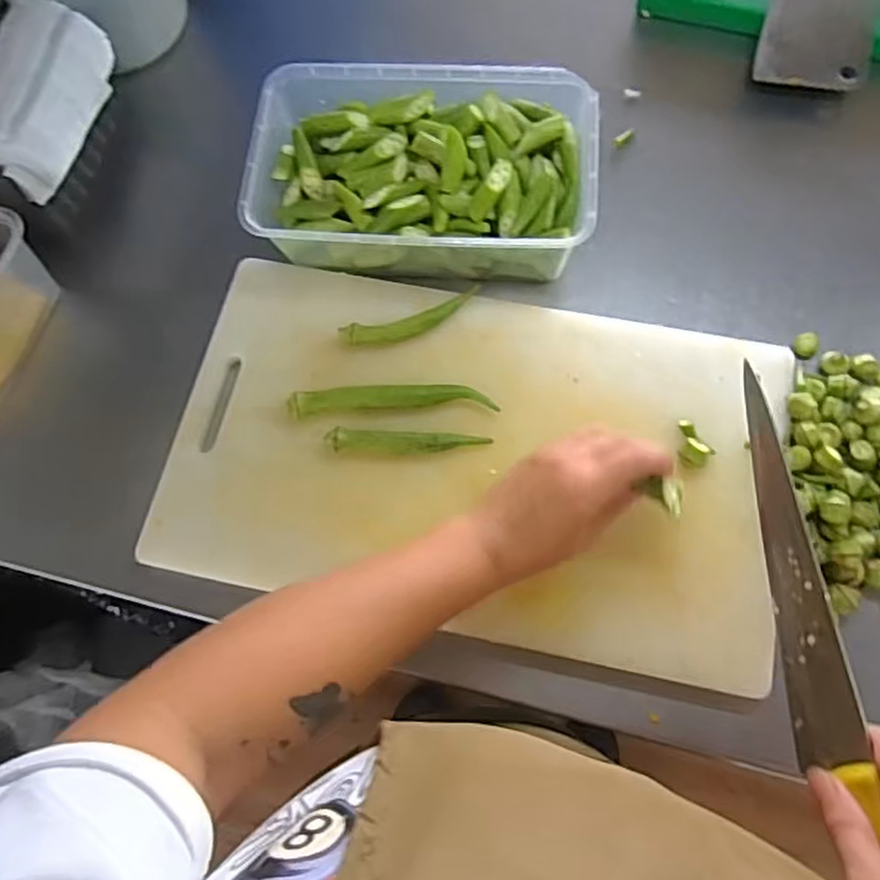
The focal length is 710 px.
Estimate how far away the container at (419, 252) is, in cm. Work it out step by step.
Endpoints: (244, 166), (599, 175)
True size ≈ 27.5 cm
Size in pixels = sqrt((599 - 244)^2 + (175 - 166)^2) = 355 px
Depth = focal length * true size / size in pixels = 710 * 27.5 / 355 = 55.0 cm
